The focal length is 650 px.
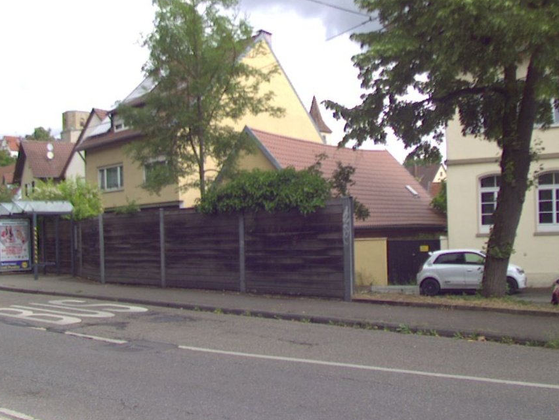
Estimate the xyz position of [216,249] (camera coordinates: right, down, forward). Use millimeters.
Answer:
(-1550, 934, 15926)

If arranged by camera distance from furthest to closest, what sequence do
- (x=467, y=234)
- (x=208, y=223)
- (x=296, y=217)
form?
(x=467, y=234) > (x=208, y=223) > (x=296, y=217)

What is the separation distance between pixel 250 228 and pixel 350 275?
116 inches

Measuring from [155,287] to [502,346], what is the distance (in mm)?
10880

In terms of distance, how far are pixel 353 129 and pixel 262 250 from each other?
343 cm

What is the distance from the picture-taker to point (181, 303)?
13.8m

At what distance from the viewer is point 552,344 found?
8.68 meters

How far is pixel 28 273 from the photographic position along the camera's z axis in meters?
26.4

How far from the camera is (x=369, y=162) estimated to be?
3703cm

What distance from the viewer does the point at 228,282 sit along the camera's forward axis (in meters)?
15.7

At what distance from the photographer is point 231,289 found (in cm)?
1555

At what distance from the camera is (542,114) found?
1514cm

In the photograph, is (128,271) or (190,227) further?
(128,271)

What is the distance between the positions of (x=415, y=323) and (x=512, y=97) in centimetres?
676

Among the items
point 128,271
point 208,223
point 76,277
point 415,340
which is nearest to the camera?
point 415,340

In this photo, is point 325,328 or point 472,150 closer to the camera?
point 325,328

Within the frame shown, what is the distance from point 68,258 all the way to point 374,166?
18871mm

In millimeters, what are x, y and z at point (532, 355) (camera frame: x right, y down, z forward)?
(3044, 1719, 8081)

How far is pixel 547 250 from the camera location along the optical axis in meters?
24.3

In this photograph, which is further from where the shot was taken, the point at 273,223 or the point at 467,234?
the point at 467,234

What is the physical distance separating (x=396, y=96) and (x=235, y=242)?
5021mm

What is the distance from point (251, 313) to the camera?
12.3 metres

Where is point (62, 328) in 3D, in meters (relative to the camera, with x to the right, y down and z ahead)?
(-4.04, 2.12, 11.79)
